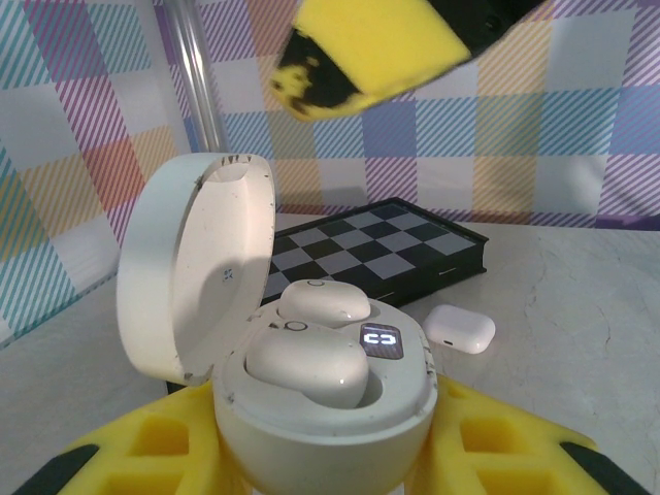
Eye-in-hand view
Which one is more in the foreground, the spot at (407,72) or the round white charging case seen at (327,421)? the round white charging case seen at (327,421)
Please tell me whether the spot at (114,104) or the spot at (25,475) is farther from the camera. the spot at (114,104)
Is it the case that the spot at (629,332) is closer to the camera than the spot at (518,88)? yes
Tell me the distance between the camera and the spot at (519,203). approx. 62.7 centimeters
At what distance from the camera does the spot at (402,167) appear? approx. 67.2 centimeters
